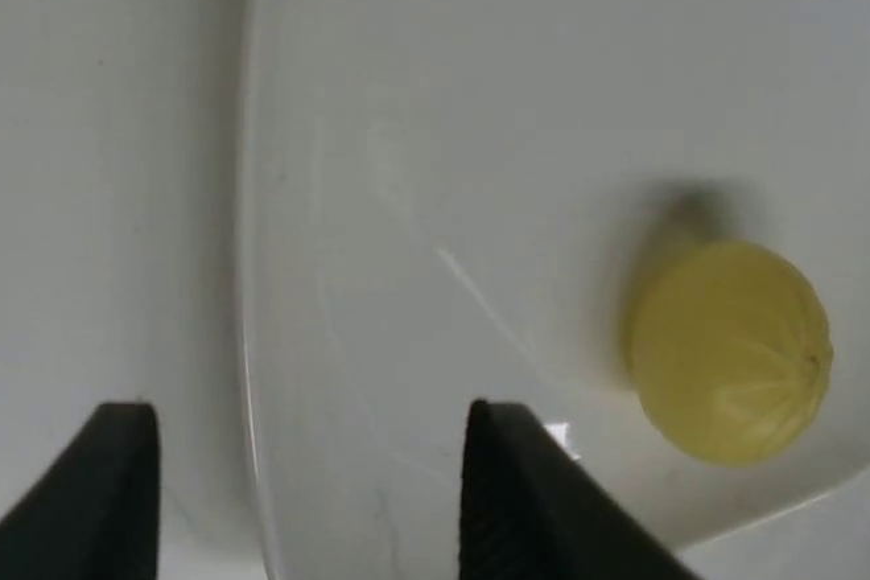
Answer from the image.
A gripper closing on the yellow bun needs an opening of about 4.9 cm.
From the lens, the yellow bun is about 28.1 cm away.
